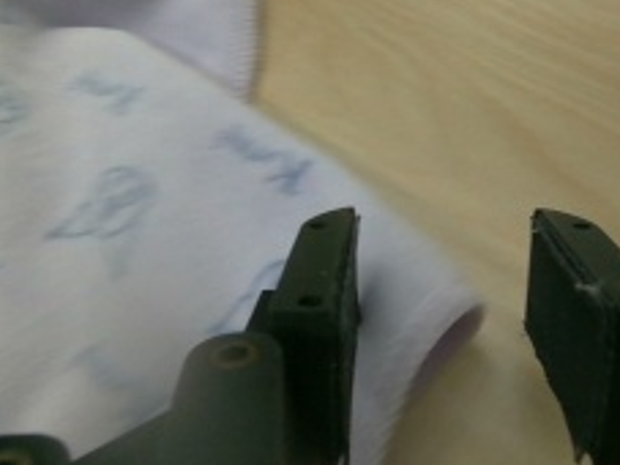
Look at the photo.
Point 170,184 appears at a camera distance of 0.13 m.
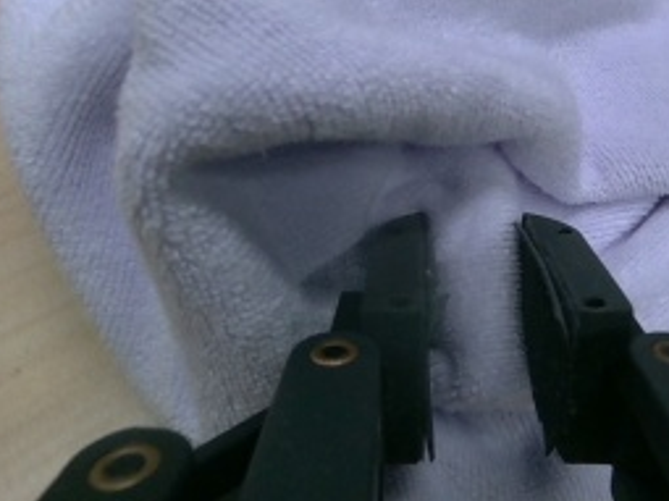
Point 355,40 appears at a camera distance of 0.08 m.
